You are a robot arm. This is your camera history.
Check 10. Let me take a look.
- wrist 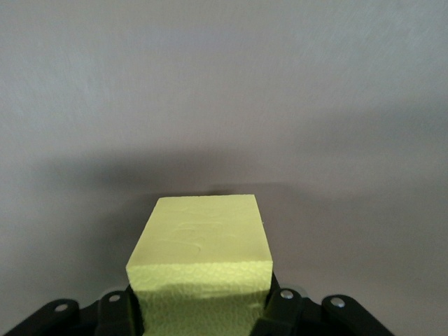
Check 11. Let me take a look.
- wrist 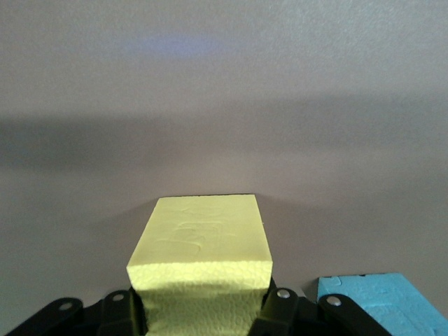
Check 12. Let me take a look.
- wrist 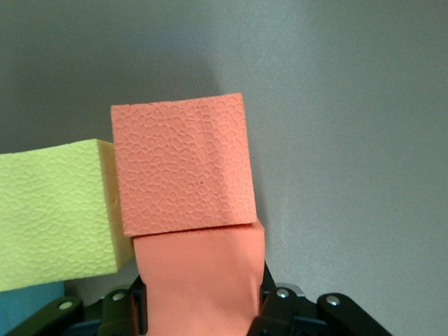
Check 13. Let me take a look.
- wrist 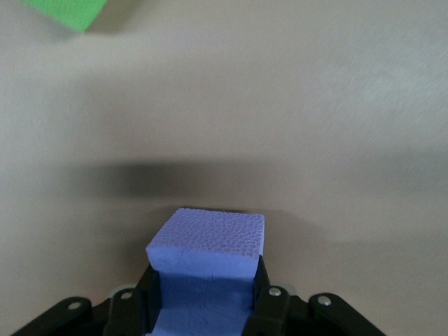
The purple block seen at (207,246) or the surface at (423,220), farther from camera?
the surface at (423,220)

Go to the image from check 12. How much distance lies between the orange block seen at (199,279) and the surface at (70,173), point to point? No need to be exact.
About 7 cm.

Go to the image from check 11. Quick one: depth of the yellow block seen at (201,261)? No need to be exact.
That's 11 cm.

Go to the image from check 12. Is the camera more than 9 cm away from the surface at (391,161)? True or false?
true

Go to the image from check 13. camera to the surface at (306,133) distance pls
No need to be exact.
The camera is 20 cm from the surface at (306,133).

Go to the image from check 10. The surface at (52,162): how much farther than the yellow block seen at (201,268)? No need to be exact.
My estimate is 12 cm.

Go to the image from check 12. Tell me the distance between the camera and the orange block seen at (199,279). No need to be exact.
Its depth is about 12 cm.

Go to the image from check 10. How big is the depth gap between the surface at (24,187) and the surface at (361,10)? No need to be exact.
The surface at (24,187) is farther by 5 cm.

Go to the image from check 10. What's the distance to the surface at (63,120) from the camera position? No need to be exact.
The surface at (63,120) sits about 22 cm away.

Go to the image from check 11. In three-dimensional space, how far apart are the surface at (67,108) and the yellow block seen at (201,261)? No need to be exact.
Straight line: 12 cm.

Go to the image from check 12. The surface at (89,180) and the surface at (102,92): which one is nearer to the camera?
Pretty sure it's the surface at (89,180).

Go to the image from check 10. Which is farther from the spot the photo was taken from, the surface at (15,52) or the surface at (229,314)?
The surface at (15,52) is further away.

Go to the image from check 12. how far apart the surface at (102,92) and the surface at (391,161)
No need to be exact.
About 20 cm.

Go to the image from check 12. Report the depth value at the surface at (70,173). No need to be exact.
Roughly 12 cm.

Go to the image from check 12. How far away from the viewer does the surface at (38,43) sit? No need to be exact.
Maybe 18 cm.

